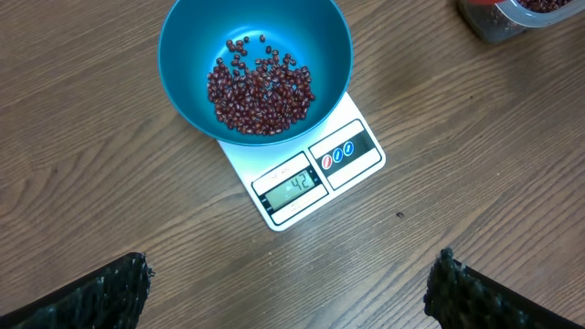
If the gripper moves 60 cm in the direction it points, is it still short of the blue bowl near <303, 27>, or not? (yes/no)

No.

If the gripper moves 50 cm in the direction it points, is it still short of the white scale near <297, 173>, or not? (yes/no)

No.

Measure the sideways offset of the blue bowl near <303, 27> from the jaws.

Roughly 0.010 m to the right.

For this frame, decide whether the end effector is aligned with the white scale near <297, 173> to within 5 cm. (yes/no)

No.

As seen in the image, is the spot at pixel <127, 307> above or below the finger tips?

The spot at pixel <127, 307> appears below the finger tips in the image.

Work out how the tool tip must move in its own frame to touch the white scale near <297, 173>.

It's 0.004 m to the right, 0.078 m down and 0.215 m forward in the gripper's frame.

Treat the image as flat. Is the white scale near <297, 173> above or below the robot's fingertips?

The white scale near <297, 173> appears above the robot's fingertips in the image.

